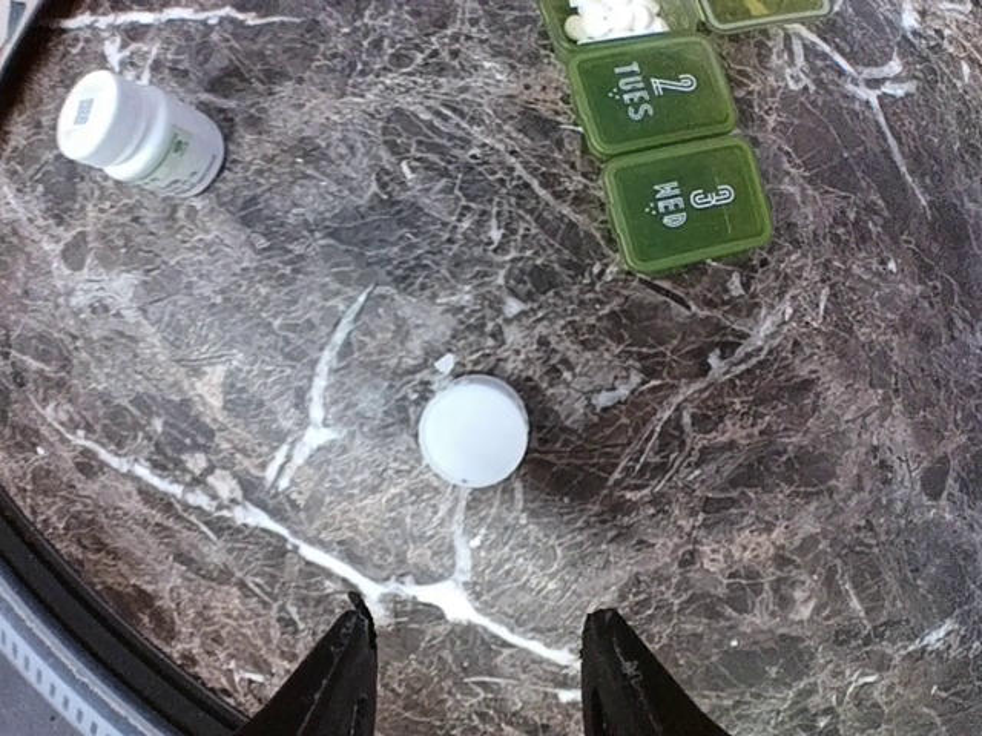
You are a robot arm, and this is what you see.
In this image, the farther of the pill box at 686,203 and the white bottle cap at 476,422 from the gripper's fingertips is the pill box.
If the white pill bottle were picked up and set down at the pill box at 686,203, it would have traveled across the image to the right.
Looking at the image, the white pill bottle is positioned relative to the white bottle cap at 476,422 in this vertical direction: up.
